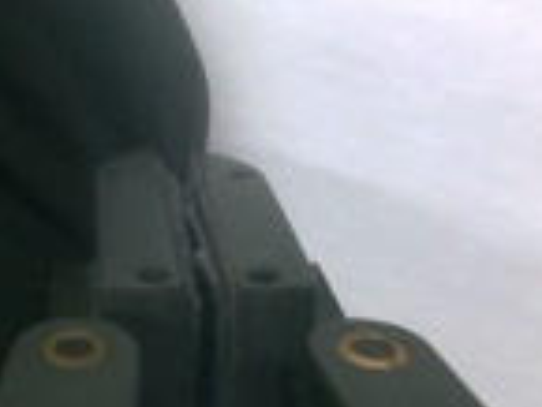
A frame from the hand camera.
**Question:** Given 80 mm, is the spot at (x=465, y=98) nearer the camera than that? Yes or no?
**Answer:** no

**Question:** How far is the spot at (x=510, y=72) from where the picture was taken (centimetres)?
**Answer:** 15.9 cm

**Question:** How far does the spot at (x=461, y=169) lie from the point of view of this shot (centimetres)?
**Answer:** 16.4 cm

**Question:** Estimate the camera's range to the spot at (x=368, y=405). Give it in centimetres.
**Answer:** 6.8 cm

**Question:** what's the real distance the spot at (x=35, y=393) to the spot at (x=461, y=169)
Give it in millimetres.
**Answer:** 117 mm

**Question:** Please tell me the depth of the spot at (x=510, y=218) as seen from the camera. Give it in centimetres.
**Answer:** 16.2 cm

